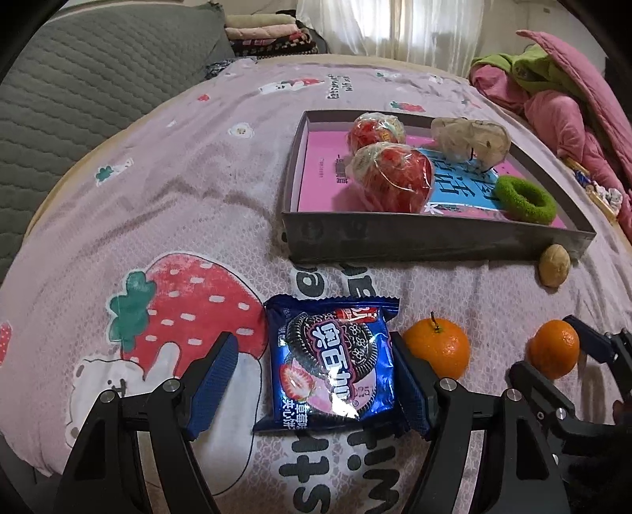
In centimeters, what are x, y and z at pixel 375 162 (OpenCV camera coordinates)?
(3.8, -6.5, 13.4)

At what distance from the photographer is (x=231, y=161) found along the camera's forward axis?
0.233 m

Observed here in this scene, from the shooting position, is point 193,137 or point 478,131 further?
point 193,137

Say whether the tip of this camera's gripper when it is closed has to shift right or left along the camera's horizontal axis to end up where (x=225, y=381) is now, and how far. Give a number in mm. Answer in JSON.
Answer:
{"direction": "left", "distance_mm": 37}

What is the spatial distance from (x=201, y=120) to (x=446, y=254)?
0.417 m

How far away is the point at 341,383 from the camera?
9.1cm

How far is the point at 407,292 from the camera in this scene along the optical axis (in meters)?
0.135

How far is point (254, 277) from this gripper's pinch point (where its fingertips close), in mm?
47

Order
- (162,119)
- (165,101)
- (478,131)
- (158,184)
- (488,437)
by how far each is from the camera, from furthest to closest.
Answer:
(165,101) > (162,119) > (158,184) > (478,131) > (488,437)

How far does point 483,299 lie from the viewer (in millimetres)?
128

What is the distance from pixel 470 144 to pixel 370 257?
189 mm

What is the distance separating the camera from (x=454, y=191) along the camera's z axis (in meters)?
0.186

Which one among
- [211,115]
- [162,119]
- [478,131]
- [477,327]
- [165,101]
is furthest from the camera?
[165,101]

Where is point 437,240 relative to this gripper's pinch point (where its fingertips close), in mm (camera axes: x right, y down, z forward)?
(76, -54, 3)

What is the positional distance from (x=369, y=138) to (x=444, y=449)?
8.18 inches

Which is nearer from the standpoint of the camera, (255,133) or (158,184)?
(158,184)

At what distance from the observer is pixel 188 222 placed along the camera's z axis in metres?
0.182

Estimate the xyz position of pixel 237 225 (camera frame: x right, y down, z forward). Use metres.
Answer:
(-0.055, -0.034, 0.173)

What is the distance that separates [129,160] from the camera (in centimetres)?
27.6

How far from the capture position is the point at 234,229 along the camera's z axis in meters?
0.171

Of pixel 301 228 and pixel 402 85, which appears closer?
pixel 301 228

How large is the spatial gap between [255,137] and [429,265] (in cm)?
25.1

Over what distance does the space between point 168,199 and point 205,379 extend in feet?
0.657

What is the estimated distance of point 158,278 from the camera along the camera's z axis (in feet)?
0.456

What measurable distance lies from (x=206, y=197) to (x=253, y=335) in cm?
14.7

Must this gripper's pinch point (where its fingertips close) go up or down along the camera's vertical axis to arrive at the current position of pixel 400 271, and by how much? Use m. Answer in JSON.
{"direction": "up", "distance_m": 0.035}

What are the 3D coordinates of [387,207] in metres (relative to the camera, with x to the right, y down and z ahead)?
(0.045, -0.038, 0.138)
